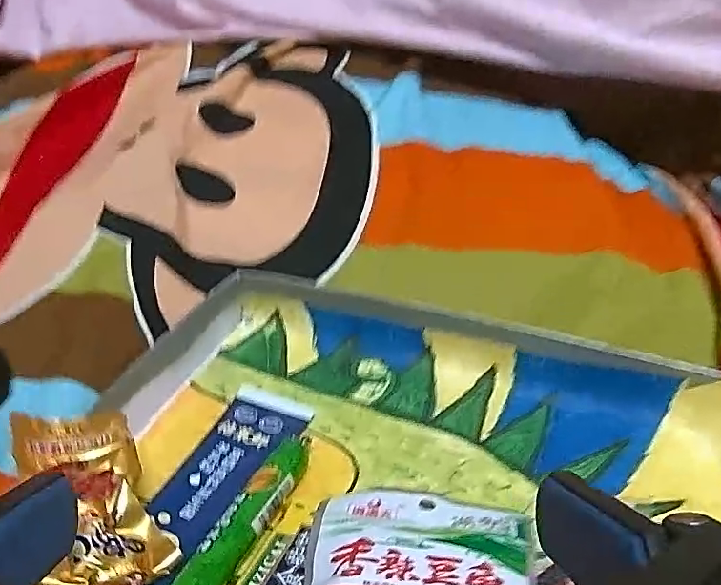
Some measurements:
closer to camera (point [122, 274] vs point [154, 551]): point [154, 551]
farther object (point [372, 111] | point [676, 380]): point [372, 111]
range to point [380, 413] (centimeters): 38.4
